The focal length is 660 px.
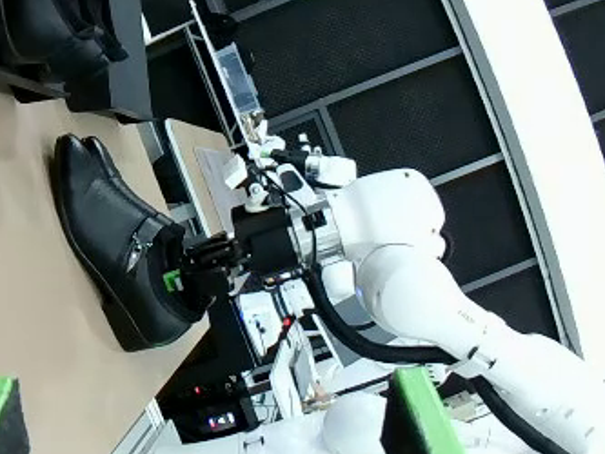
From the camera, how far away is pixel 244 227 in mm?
766

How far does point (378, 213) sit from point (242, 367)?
53.26 inches

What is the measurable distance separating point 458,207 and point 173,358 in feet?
13.946

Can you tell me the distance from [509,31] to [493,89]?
1.426 ft

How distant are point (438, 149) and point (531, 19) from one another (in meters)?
1.209

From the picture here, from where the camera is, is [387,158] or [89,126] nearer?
[89,126]

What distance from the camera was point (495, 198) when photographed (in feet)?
15.938

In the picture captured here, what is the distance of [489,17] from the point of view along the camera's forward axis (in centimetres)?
441.9

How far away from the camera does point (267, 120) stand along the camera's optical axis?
5128 millimetres

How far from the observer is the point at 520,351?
758 mm

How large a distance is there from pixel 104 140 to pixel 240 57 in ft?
14.422

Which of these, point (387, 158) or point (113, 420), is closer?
point (113, 420)

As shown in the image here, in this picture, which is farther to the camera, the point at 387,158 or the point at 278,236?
the point at 387,158

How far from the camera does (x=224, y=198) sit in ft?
8.241

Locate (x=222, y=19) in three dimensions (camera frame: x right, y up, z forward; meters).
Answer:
(-0.626, 1.697, 5.157)

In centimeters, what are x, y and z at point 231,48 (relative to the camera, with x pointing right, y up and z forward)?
(-55.1, 143.9, 514.0)

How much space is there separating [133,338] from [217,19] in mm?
4815

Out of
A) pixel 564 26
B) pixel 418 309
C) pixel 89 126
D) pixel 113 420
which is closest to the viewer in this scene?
pixel 113 420

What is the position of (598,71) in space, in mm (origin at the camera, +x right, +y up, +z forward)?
(2166, 1085, 4355)

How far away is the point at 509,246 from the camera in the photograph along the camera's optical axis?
15.941 feet

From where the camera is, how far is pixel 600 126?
437.5 cm

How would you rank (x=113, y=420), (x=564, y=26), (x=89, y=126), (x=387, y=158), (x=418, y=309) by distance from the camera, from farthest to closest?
(x=387, y=158) > (x=564, y=26) > (x=89, y=126) > (x=418, y=309) > (x=113, y=420)

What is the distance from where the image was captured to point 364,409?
94.2cm
